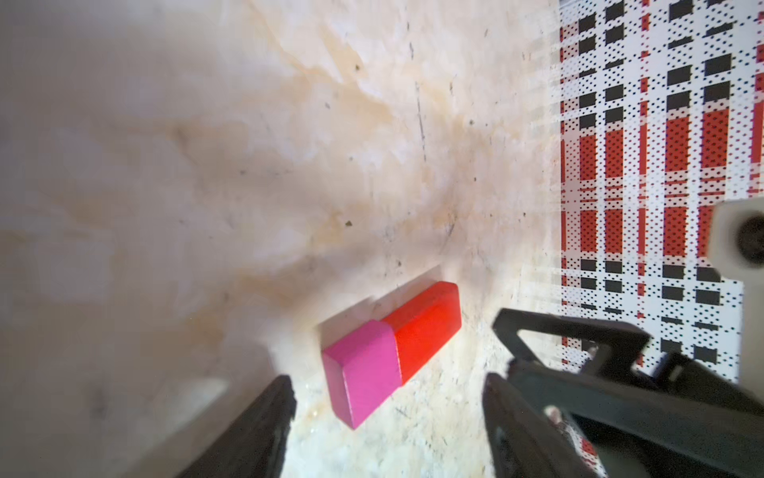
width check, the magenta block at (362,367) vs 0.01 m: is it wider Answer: Yes.
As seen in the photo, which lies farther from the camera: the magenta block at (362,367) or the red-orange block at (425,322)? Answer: red-orange block
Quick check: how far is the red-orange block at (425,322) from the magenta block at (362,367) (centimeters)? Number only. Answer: 4.6
